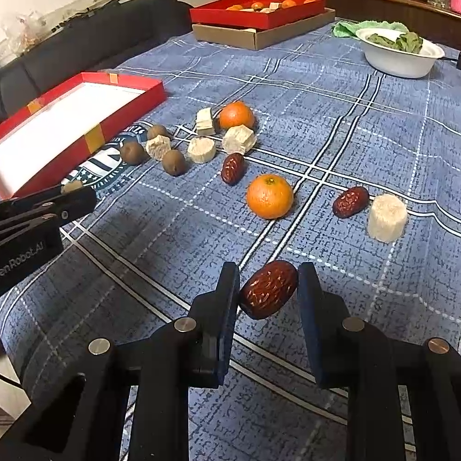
* **the green cloth z distance from camera:** 52.7 cm
* **the wrinkled dark red date at pixel 271,287 z distance from camera:** 11.0 cm
* **the wrinkled dark red date at pixel 271,287 grasp width:** 1.7 cm
* **the wrinkled dark red date at pixel 271,287 estimated length:** 2.8 cm
